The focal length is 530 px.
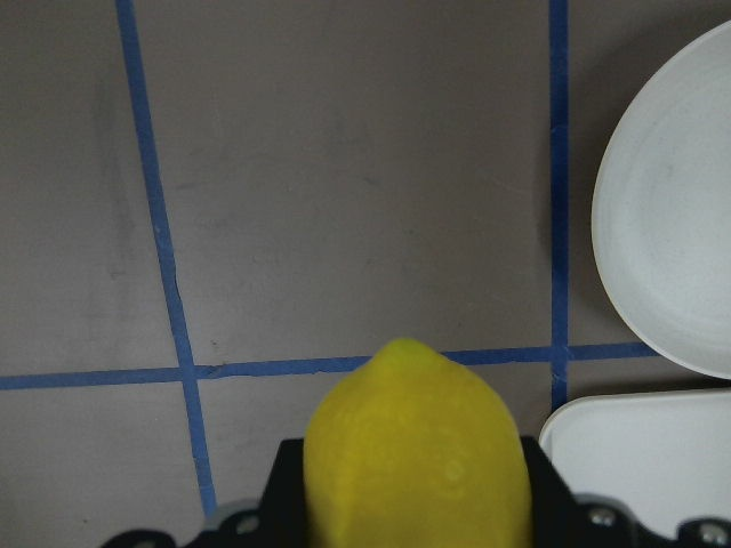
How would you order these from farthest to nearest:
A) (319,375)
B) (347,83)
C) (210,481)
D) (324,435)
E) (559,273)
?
(210,481) > (319,375) > (559,273) > (347,83) > (324,435)

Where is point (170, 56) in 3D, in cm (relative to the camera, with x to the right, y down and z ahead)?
(-11.1, -12.3, 29.9)

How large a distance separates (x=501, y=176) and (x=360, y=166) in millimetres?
82

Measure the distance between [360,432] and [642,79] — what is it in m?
0.266

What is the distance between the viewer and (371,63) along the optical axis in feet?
0.967

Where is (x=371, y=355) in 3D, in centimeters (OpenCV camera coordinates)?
(0.2, 5.2, 33.7)

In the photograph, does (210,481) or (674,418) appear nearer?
(674,418)

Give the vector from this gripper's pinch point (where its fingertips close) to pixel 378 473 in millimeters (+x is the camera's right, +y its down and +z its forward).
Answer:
(-9, -13, -40)

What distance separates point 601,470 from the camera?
1.136ft

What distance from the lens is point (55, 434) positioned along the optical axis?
36.2 centimetres

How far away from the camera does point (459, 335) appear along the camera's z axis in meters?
0.331

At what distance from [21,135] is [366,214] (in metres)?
0.210

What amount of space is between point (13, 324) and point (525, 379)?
0.332m

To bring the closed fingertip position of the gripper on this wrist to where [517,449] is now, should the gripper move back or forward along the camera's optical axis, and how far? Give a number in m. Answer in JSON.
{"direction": "back", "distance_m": 0.026}

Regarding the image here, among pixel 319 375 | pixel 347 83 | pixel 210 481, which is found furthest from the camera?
pixel 210 481

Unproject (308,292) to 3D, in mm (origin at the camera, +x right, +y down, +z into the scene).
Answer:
(-36, 12, 329)

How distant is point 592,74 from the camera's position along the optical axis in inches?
11.44

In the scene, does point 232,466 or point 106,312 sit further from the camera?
point 232,466

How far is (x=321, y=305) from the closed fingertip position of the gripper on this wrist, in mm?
179

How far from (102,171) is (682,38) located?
0.336 metres

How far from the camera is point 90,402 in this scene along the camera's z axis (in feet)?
1.163

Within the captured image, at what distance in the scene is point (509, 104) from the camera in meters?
0.296

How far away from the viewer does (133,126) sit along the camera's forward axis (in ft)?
1.014

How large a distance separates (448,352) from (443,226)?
0.080 meters

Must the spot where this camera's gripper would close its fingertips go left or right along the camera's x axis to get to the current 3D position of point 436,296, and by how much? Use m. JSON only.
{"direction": "right", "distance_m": 0.030}

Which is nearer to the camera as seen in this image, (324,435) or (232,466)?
(324,435)

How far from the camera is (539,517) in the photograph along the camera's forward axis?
122 millimetres
